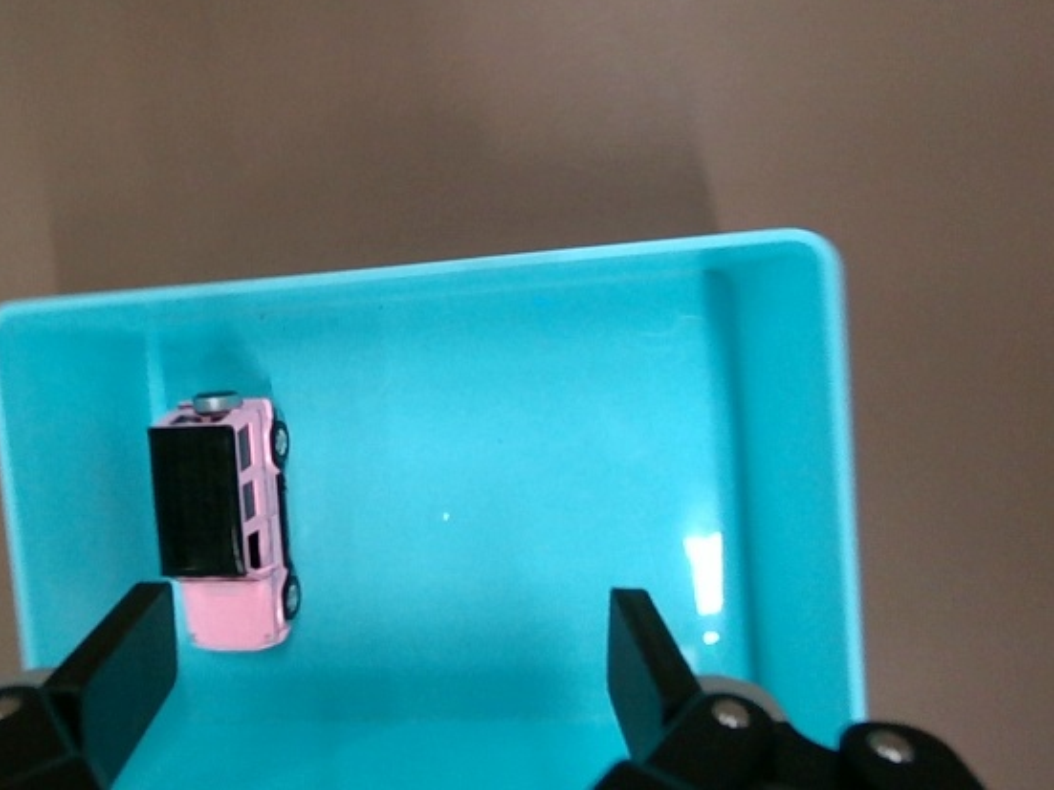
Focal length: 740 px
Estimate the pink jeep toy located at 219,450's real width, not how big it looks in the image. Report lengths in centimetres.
6.0cm
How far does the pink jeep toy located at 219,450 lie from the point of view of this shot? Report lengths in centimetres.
31.4cm
